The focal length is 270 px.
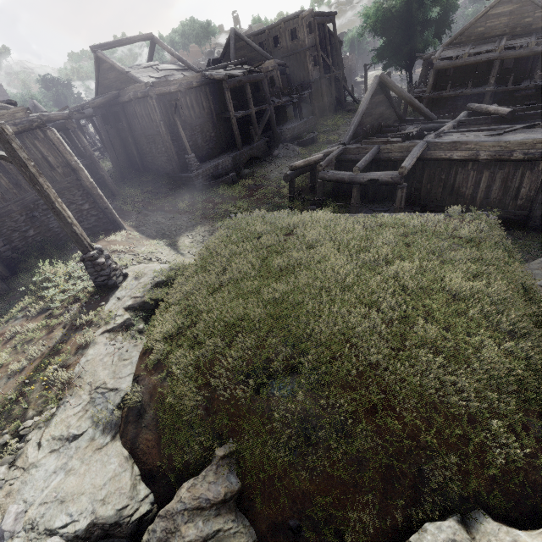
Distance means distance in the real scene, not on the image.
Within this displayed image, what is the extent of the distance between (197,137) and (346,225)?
1920 cm

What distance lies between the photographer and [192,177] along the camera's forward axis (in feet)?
65.3

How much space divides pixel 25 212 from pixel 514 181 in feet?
68.3

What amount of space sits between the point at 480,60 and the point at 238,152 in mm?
20910

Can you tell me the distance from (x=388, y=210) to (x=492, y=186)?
4.35 meters

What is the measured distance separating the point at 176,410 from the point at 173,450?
623mm

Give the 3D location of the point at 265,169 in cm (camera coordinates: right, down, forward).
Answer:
(-46, -844, 2259)

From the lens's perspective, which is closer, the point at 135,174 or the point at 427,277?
the point at 427,277

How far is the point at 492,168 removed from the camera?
1180cm

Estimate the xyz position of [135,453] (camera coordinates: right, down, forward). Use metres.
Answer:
(-2.44, 3.30, 4.90)

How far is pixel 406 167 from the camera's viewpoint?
1193cm

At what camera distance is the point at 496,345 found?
4.55 metres

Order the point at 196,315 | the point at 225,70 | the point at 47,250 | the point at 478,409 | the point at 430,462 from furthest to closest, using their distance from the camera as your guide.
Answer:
the point at 225,70 → the point at 47,250 → the point at 196,315 → the point at 478,409 → the point at 430,462

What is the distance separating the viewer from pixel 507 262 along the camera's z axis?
5.84 m

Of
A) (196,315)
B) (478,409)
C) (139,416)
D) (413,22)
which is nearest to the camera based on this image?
(478,409)

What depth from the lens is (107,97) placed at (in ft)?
68.1

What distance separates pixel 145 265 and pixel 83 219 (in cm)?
599

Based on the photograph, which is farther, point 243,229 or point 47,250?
point 47,250

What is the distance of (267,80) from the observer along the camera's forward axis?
1038 inches

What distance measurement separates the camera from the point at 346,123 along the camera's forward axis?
101 ft

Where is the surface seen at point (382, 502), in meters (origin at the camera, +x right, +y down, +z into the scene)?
(1.52, 3.16, 3.70)

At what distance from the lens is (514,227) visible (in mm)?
11797

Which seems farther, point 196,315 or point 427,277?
point 196,315
